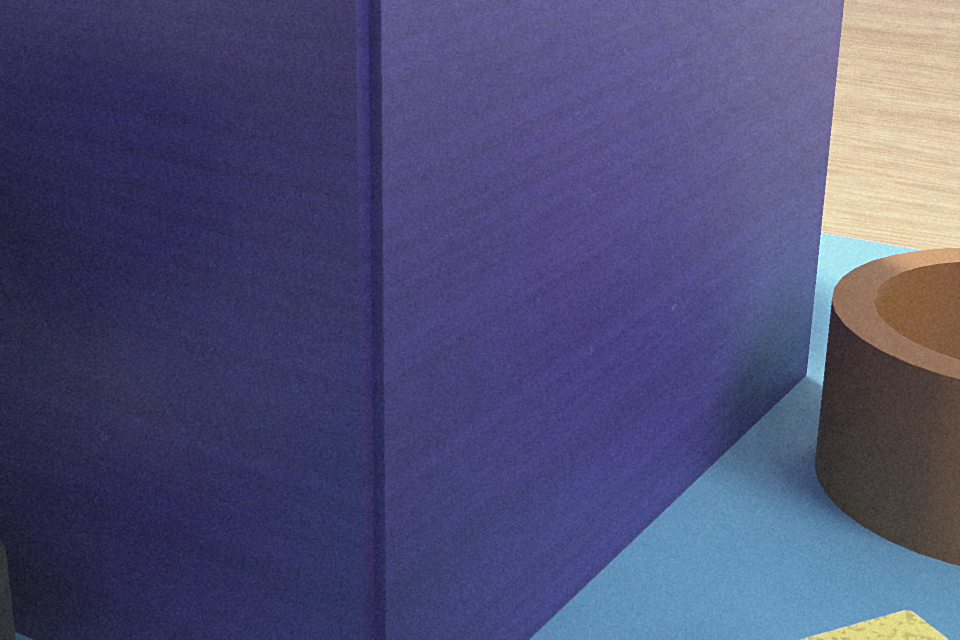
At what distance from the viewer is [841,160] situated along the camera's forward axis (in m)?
3.09

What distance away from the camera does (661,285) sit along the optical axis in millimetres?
389

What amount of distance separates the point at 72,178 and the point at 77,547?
0.270ft

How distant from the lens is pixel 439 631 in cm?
33.0

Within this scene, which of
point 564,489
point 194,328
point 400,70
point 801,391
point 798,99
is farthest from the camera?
point 801,391

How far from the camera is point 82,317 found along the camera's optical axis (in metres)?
0.32

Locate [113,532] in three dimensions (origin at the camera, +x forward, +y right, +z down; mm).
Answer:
(338, -75, 43)

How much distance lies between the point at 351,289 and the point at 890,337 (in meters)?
0.17

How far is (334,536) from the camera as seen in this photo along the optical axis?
0.30 meters

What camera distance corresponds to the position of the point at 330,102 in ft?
0.89

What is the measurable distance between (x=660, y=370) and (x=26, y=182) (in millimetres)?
159

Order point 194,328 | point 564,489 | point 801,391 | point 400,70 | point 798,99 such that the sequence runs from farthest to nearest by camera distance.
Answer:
point 801,391, point 798,99, point 564,489, point 194,328, point 400,70

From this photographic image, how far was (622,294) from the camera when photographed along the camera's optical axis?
1.216 ft

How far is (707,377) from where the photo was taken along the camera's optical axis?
0.43 metres

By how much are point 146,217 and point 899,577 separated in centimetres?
20.1

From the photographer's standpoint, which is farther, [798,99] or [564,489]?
[798,99]

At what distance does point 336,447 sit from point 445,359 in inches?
1.06

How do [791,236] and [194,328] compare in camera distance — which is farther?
[791,236]

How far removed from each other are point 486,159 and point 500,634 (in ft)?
0.36

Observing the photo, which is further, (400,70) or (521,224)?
(521,224)

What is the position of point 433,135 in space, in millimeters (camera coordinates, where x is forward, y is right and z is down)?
(287, -8, -32)

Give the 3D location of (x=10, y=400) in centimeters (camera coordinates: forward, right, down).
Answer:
(34.2, -9.7, 1.7)

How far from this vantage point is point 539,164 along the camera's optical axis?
0.32 m
